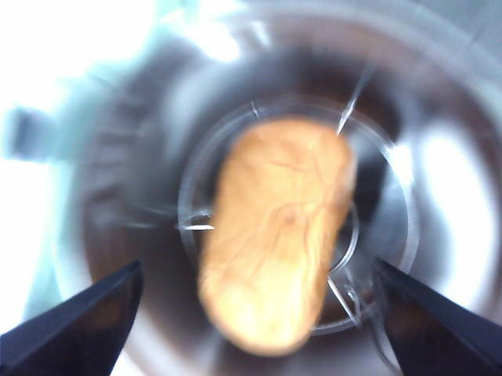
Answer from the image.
| wrist-cam fingertip alignment to the orange-brown potato at (x=274, y=243) | Right 0.6 centimetres, up 0.1 centimetres |
| the orange-brown potato at (x=274, y=243) ahead of fingertips along the gripper's pointing direction | 1.7 centimetres |
